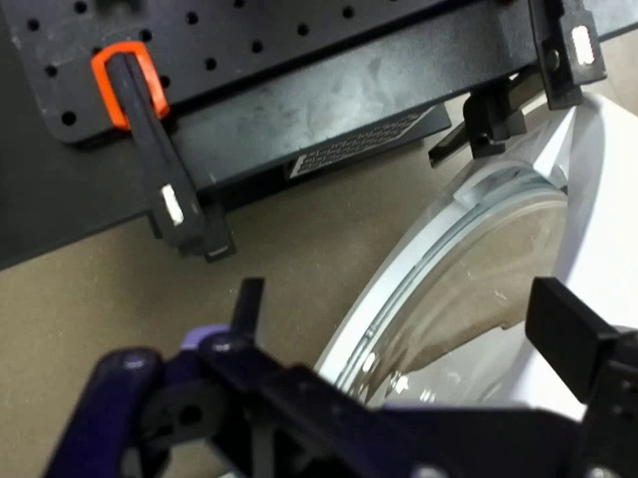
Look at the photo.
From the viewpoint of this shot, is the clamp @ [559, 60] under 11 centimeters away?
No.
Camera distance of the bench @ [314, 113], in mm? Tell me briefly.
The bench @ [314, 113] is at a depth of 258 millimeters.
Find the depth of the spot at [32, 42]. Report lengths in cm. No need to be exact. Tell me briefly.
The spot at [32, 42] lies at roughly 23 centimeters from the camera.
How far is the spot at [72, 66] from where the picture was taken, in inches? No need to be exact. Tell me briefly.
The spot at [72, 66] lies at roughly 9 inches from the camera.
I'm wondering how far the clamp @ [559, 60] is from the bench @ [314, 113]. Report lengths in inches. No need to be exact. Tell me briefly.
The distance separating the bench @ [314, 113] and the clamp @ [559, 60] is roughly 5 inches.
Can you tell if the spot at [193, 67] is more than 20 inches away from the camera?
No.
